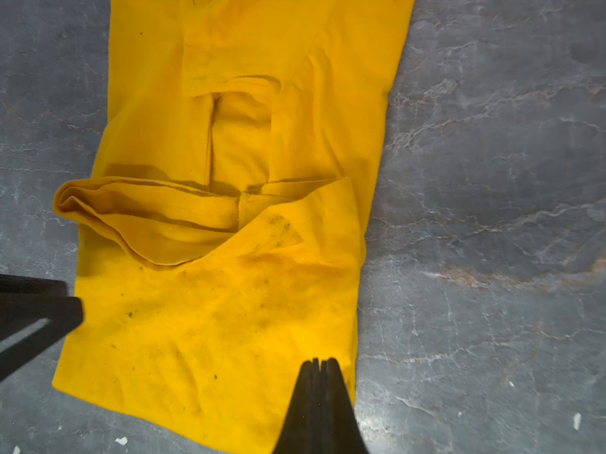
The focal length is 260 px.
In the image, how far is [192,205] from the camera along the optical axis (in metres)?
0.201

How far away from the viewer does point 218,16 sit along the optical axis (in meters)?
0.200

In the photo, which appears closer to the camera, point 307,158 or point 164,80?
point 307,158

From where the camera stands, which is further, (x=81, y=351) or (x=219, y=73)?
(x=81, y=351)

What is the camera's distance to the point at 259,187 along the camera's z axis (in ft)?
0.637

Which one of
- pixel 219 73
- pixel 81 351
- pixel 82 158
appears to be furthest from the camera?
pixel 82 158

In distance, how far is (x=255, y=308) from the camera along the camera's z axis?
185 millimetres

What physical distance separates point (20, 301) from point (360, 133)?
0.208 m

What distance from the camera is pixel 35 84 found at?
27.0 cm

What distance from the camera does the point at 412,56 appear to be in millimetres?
175

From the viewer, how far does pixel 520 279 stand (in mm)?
153

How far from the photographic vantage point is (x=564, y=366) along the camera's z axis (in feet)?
0.476

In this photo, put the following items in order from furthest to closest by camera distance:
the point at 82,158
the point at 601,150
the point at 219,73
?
the point at 82,158 > the point at 219,73 > the point at 601,150

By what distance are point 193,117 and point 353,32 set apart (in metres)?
0.131

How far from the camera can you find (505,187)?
157mm

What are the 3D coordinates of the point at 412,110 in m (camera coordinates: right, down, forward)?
(0.075, -0.074, 0.174)

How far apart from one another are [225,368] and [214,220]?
0.099 meters

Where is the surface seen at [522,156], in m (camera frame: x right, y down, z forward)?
(0.138, -0.041, 0.155)

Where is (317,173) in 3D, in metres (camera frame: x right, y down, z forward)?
(0.011, -0.035, 0.182)

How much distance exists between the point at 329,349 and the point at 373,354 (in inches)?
1.22

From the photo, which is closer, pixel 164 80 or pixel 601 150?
pixel 601 150

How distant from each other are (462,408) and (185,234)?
8.56 inches

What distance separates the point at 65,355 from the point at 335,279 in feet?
0.754
